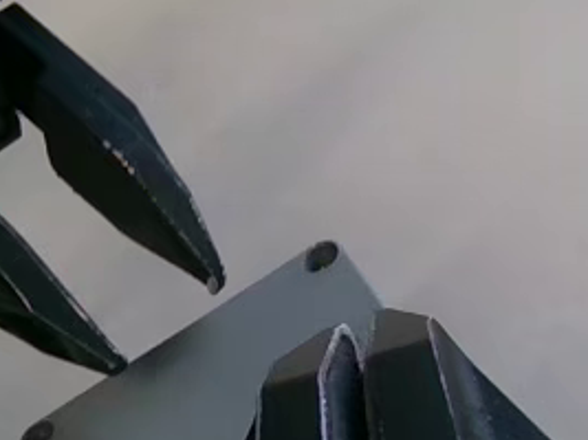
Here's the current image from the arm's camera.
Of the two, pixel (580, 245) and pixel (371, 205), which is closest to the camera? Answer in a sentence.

Pixel (580, 245) is nearer the lens.

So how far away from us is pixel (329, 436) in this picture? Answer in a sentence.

I'd say 0.07 m.

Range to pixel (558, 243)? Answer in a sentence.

It's about 0.21 m away.

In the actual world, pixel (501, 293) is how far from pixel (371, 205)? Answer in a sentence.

I get 0.05 m.

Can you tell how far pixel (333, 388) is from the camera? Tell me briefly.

About 0.08 m from the camera.

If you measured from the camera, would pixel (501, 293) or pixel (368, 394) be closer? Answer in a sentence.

Pixel (368, 394) is in front.

